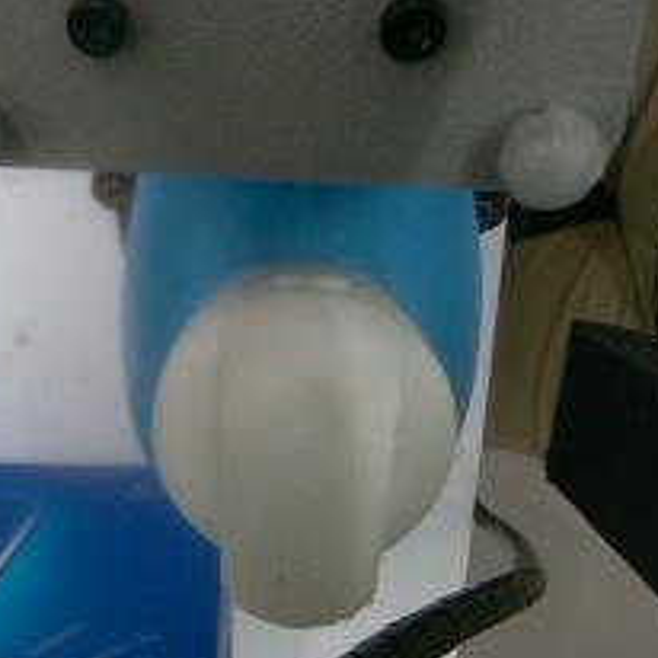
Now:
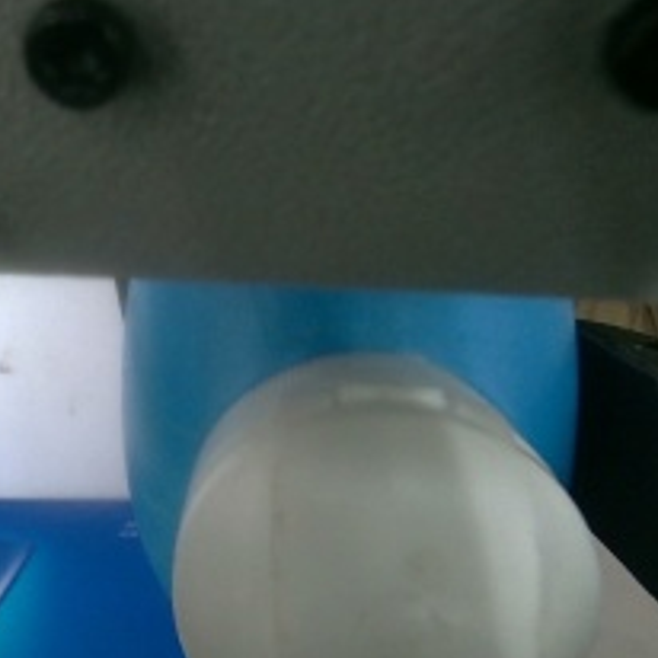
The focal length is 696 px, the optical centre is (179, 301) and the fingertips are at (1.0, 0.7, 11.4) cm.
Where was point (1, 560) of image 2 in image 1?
[17, 517]
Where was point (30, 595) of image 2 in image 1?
[45, 545]
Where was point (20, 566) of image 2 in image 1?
[35, 522]
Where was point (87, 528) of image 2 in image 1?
[97, 491]
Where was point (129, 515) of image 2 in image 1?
[136, 480]
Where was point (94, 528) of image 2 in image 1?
[103, 491]
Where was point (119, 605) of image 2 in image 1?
[127, 556]
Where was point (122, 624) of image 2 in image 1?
[130, 572]
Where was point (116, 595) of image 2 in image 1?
[124, 548]
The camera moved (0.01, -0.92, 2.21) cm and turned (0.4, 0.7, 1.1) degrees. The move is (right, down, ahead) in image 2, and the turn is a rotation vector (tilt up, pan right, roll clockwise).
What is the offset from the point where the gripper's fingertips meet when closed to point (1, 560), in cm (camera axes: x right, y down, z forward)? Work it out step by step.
Same point in image 1: (17, 517)
Lens distortion: small
With the camera's turn undone = (17, 517) rotated by (-0.4, -0.7, -1.1) degrees = (12, 526)
Parallax in y = 526 − 560 = -34 px
Pixels from centre = 526 − 301 = 225 px
Depth = (focal length × move down − pixels from centre × move ahead) / parallax = (696 × (-0.92) − 225 × 2.21) / (-34) = (-640.32 − 497.25) / (-34) = -1137.57 / (-34) = 33.5 cm
Right of the camera = (x − centre x) × depth / focal length = (1 − 179) × 33.5 / 696 = -8.6 cm
Down from the camera = (y − centre y) × depth / focal length = (560 − 301) × 33.5 / 696 = 12.5 cm
Offset = (right, down, depth) − fingertips = (-8.6, 12.5, 33.5) − (1.0, 0.7, 11.4) = (-9.6, 11.8, 22.1) cm
If I closed now, would that point be between the fingertips? no
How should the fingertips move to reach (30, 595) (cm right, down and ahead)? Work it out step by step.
Same point in image 1: (45, 545)
Lens distortion: small
With the camera's turn undone = (45, 545) rotated by (-0.4, -0.7, -1.1) degrees = (41, 554)
Parallax in y = 554 − 595 = -41 px
Pixels from centre = 554 − 301 = 253 px
Depth = (focal length × move down − pixels from centre × move ahead) / parallax = (696 × (-0.92) − 253 × 2.21) / (-41) = (-640.32 − 559.13) / (-41) = -1199.45 / (-41) = 29.3 cm
Right of the camera = (x − centre x) × depth / focal length = (30 − 179) × 29.3 / 696 = -6.3 cm
Down from the camera = (y − centre y) × depth / focal length = (595 − 301) × 29.3 / 696 = 12.4 cm
Offset = (right, down, depth) − fingertips = (-6.3, 12.4, 29.3) − (1.0, 0.7, 11.4) = (-7.3, 11.7, 17.9) cm
If I closed now, would that point be between the fingertips? no
